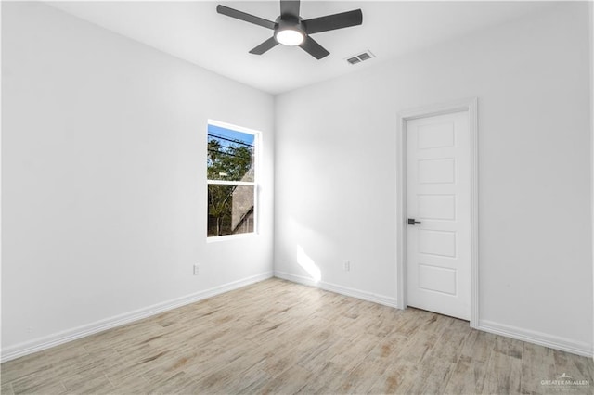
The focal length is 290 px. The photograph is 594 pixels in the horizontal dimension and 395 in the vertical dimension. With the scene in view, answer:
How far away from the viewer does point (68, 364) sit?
2252 millimetres

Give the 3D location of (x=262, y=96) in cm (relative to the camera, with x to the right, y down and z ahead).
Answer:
(-53, -154, 448)

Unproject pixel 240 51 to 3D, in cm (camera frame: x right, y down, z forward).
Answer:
(-63, -163, 327)

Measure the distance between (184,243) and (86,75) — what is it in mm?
1947

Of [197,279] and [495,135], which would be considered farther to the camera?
[197,279]

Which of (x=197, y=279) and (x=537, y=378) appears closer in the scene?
(x=537, y=378)

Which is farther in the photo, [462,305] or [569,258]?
[462,305]

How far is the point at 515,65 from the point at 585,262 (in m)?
1.79

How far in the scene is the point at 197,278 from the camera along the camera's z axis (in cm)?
363

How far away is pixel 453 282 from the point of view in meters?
3.11

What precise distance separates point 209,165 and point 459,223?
120 inches

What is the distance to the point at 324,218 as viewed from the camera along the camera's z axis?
4070 millimetres

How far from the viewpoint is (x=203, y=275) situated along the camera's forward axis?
3.70m

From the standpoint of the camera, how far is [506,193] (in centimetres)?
272

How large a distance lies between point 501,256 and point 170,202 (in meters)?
3.46

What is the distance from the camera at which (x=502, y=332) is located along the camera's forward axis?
8.87 ft

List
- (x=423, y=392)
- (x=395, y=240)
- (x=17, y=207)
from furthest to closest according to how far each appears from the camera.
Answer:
(x=395, y=240) → (x=17, y=207) → (x=423, y=392)

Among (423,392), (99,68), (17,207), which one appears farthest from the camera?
(99,68)

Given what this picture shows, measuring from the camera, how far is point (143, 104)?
312 cm

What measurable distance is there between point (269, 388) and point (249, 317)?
1.18m

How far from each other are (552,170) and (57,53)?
14.4 feet

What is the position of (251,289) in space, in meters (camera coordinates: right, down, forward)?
(-0.62, 1.26, 4.02)

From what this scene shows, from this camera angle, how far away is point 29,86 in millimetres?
2416
